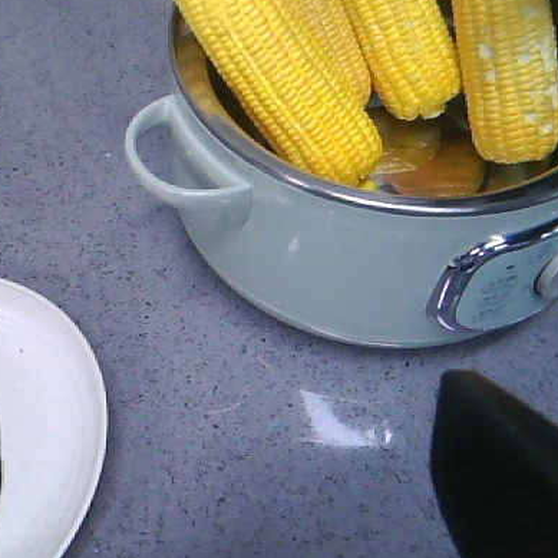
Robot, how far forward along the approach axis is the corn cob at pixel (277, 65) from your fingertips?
around 25.9 centimetres

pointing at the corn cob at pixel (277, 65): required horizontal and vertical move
right: 3.4 centimetres, then up: 2.5 centimetres

